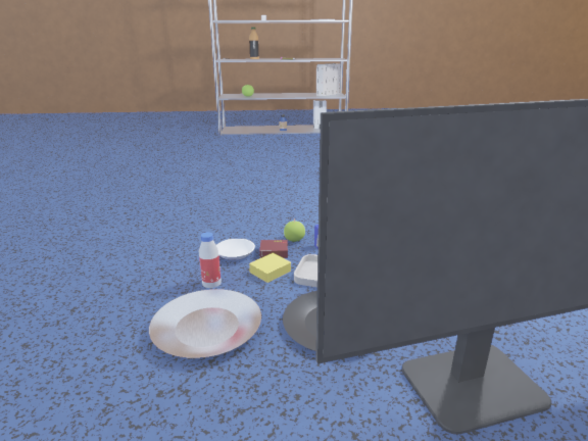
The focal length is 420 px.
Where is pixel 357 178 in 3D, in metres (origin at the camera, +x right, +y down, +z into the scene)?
(0.082, -0.054, 0.532)

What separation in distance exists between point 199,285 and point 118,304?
198 millimetres

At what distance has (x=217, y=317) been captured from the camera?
95.6 cm

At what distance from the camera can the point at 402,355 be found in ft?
2.762

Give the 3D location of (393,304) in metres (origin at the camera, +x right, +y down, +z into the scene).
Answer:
(0.152, 0.128, 0.631)

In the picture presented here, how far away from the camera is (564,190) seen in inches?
24.94

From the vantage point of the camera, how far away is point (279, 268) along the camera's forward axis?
111.5cm

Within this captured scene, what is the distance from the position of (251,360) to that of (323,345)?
0.854 feet

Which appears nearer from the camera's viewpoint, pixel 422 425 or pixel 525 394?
pixel 422 425

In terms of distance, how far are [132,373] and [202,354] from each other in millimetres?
137

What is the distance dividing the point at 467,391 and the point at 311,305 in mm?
380

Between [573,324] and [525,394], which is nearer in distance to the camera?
[525,394]

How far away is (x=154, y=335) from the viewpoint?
2.881 feet

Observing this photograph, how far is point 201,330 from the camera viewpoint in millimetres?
916

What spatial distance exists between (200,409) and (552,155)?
27.39 inches

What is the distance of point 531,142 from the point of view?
0.582 meters

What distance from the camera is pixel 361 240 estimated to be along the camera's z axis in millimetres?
570

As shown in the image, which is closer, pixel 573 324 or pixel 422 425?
pixel 422 425

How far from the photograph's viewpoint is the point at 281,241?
1266 millimetres

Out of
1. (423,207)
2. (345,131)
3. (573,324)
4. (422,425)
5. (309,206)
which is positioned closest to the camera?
(345,131)

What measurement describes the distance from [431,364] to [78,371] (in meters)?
0.687

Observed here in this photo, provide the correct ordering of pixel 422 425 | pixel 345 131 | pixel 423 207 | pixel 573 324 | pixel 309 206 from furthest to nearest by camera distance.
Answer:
pixel 309 206 → pixel 573 324 → pixel 422 425 → pixel 423 207 → pixel 345 131

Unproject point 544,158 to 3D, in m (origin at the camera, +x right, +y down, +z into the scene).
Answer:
(0.363, -0.089, 0.600)
